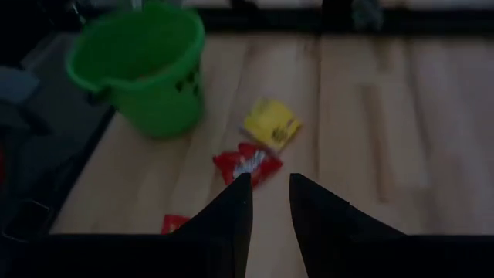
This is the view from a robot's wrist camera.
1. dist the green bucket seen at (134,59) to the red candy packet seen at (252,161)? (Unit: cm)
23.3 cm
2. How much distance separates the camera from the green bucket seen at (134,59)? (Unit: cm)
37.1 cm
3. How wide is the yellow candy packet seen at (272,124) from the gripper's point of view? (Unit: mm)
71 mm
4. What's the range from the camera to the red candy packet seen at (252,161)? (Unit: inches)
12.8 in
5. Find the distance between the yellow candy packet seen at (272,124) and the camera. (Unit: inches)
14.1 in
